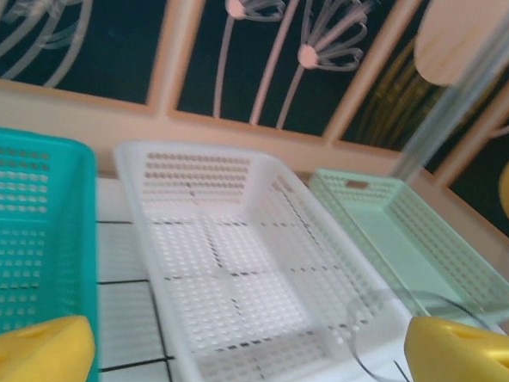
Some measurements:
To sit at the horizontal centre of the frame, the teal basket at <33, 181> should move right.
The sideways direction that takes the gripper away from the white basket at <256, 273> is left.
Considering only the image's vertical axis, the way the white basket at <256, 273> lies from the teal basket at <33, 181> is down.
